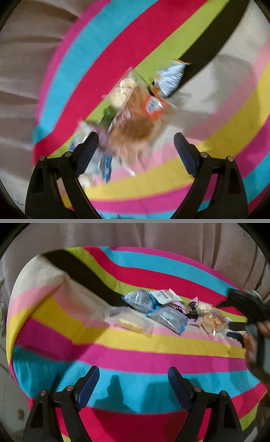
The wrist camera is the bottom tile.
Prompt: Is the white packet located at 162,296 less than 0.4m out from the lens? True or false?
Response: True

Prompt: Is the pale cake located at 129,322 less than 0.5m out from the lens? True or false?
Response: True

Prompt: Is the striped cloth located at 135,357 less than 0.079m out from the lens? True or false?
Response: False

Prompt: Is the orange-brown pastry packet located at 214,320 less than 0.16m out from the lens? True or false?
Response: False

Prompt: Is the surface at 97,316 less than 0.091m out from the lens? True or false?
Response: False

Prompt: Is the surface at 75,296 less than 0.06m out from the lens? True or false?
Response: False

